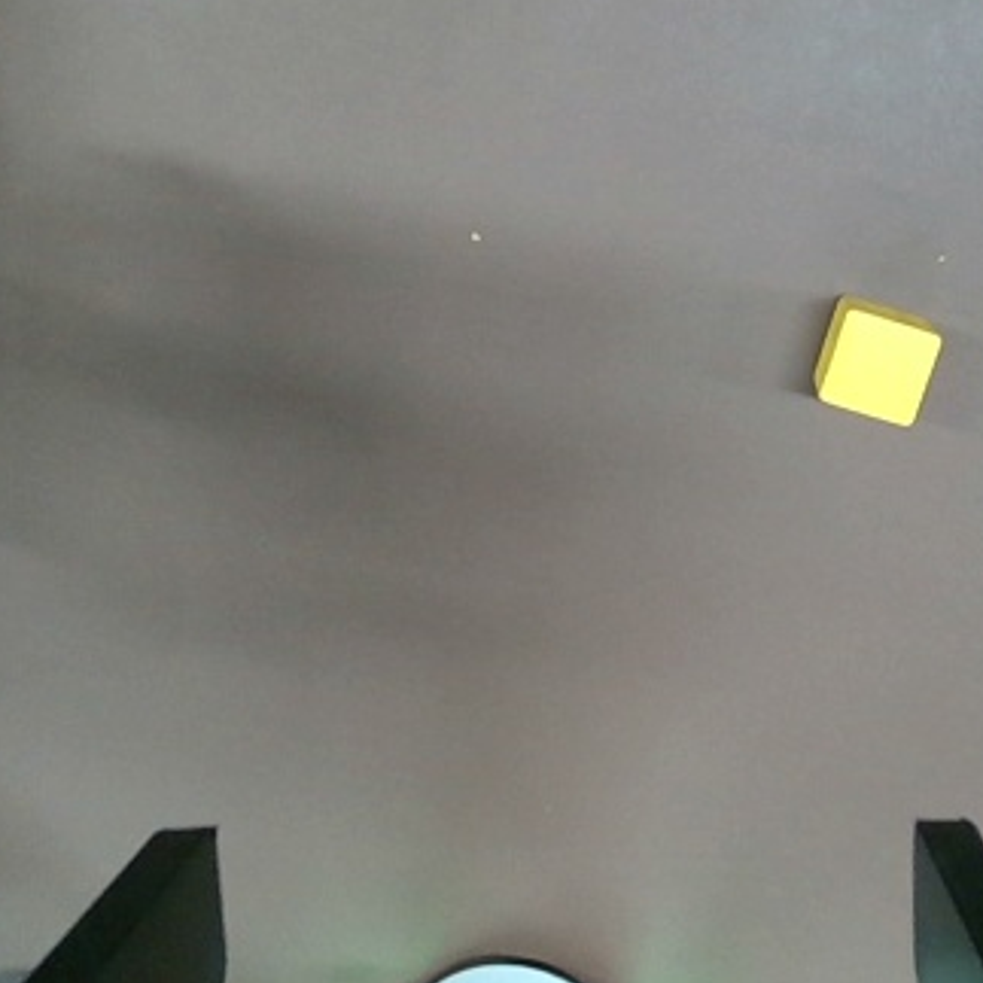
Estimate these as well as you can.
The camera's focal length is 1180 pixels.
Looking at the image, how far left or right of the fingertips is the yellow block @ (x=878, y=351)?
right by 12.9 centimeters
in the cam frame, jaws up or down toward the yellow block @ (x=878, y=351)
up
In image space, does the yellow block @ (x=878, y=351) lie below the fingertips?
no
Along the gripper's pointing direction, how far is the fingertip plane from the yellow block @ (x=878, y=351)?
roughly 42.7 centimeters
